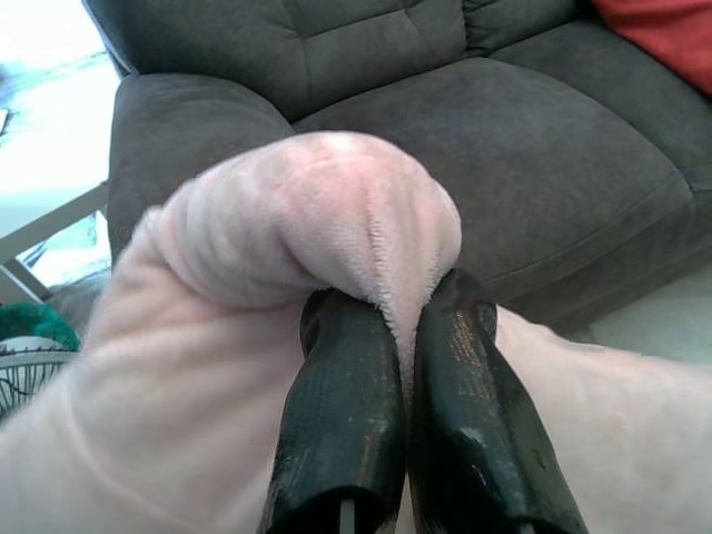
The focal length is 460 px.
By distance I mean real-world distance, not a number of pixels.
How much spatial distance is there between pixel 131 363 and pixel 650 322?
105.4 cm

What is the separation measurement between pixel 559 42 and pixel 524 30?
9.0 centimetres

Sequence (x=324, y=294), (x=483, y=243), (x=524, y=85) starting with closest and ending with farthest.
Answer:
(x=324, y=294), (x=483, y=243), (x=524, y=85)

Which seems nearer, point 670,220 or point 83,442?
point 83,442

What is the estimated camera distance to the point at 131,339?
0.121m

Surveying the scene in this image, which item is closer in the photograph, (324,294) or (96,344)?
(324,294)

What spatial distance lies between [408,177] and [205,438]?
0.084 meters

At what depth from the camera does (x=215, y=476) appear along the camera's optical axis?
11.4 centimetres

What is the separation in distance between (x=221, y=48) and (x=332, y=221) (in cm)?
81.0

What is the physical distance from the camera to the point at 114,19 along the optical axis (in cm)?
72.2

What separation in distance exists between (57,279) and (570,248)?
1304 mm

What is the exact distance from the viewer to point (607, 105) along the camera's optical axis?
746 millimetres

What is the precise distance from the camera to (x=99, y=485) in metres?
0.117

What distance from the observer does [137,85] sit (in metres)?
0.755

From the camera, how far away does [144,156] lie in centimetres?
54.5

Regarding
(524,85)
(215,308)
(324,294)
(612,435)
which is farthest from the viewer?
(524,85)

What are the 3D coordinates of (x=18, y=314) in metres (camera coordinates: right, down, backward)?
(-0.632, 0.095, -0.834)

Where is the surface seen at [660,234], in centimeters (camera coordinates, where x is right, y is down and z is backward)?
(44.8, -4.3, -66.6)

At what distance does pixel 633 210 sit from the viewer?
624 millimetres

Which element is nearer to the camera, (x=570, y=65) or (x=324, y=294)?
(x=324, y=294)

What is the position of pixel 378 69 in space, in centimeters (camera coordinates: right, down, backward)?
(3.9, -37.7, -87.6)

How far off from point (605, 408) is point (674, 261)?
75.5cm

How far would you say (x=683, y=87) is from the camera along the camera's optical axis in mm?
734
